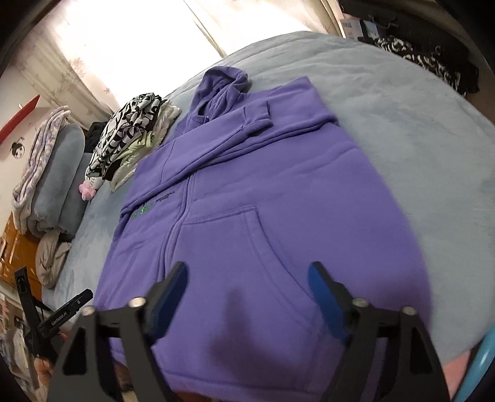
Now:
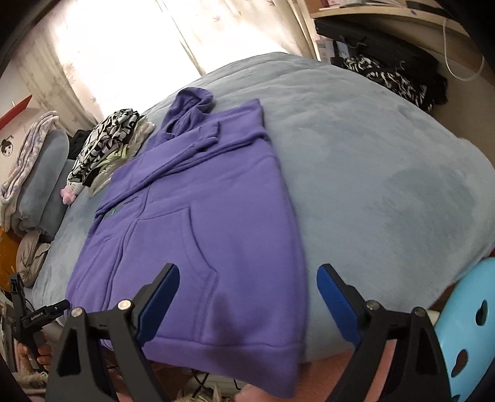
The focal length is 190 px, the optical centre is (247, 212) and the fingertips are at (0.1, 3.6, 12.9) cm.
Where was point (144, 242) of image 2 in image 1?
[196, 257]
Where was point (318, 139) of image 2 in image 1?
[396, 130]
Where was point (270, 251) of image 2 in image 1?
[386, 267]
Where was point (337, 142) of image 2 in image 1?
[416, 135]
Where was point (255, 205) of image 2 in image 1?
[356, 211]
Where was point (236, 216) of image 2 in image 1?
[333, 225]
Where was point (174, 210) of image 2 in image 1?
[233, 212]
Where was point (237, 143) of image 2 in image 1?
[301, 127]
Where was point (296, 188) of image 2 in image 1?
[393, 188]
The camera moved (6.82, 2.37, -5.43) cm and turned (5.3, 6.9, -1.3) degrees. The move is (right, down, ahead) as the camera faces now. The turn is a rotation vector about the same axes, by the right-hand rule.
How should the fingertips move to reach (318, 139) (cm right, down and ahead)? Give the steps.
Match in image 1: (396, 130)
Lens distortion: too large to triangulate
Estimated depth ≈ 26.2 cm
Right of the camera ≈ 10.9 cm
Down from the camera ≈ -11.2 cm
Offset = (right, down, depth) - fingertips = (10.9, -11.2, 26.2) - (0.1, 3.6, 12.9) = (10.8, -14.8, 13.3) cm
Would closing now pinch that exact spot? no
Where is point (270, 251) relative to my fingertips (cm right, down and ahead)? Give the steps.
Match in image 1: (386, 267)
Lens distortion: too large to triangulate
Estimated depth ≈ 16.2 cm
Right of the camera = (x - centre x) × depth / focal length = (270 - 247) × 16.2 / 190 = 2.0 cm
Down from the camera = (y - centre y) × depth / focal length = (251 - 212) × 16.2 / 190 = 3.3 cm
Offset = (right, down, depth) - fingertips = (2.0, 3.3, 16.2) - (0.1, 3.6, 12.9) = (1.9, -0.3, 3.3) cm
Would closing now pinch that exact spot? no
